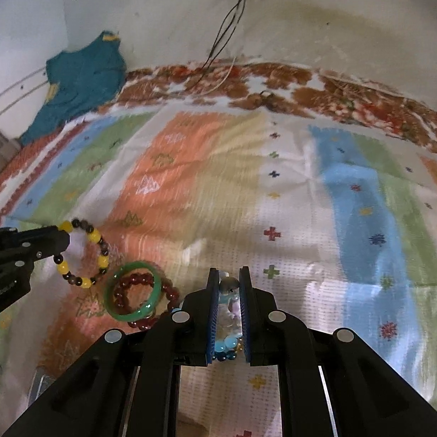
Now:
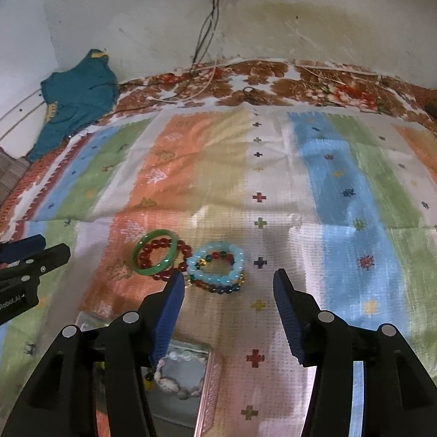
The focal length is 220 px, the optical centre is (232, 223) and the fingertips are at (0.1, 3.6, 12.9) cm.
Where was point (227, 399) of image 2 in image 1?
out of view
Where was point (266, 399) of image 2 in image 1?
out of view
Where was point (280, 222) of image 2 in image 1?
[297, 274]
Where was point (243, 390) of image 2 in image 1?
out of view
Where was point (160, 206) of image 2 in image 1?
[146, 227]
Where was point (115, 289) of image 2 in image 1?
[83, 328]
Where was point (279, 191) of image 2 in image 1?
[297, 228]
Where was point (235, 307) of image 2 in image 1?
[228, 380]
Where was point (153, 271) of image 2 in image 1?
[129, 318]
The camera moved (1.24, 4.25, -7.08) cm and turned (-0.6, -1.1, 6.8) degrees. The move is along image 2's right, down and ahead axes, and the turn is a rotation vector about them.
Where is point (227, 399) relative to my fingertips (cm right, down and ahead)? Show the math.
Same point in image 1: out of view, so can't triangulate
Estimated depth ≈ 16.0 cm
Right of the camera ≈ -0.5 cm
Down from the camera ≈ 16.9 cm
Offset = (right, down, depth) − fingertips = (-0.5, 16.9, 16.0) − (0.1, 3.6, 12.9) = (-0.6, 13.3, 3.1) cm
Between the fingers? no
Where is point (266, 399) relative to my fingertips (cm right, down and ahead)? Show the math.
Same point in image 1: out of view, so can't triangulate
Estimated depth ≈ 15.3 cm
Right of the camera ≈ 3.2 cm
Down from the camera ≈ 16.3 cm
Offset = (right, down, depth) − fingertips = (3.2, 16.3, 15.3) − (0.1, 3.6, 12.9) = (3.1, 12.7, 2.4) cm
Between the fingers? no
